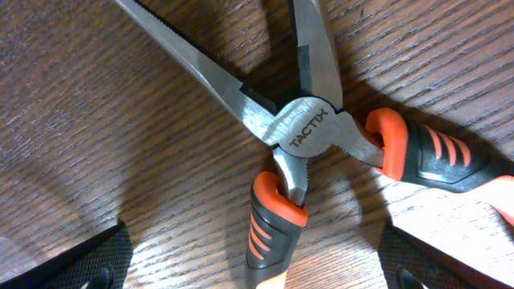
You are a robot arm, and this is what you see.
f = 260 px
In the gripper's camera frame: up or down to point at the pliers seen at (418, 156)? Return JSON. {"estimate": "up"}
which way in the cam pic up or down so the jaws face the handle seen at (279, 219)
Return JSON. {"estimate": "up"}
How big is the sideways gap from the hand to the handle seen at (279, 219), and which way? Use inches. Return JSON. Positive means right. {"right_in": 0.3}
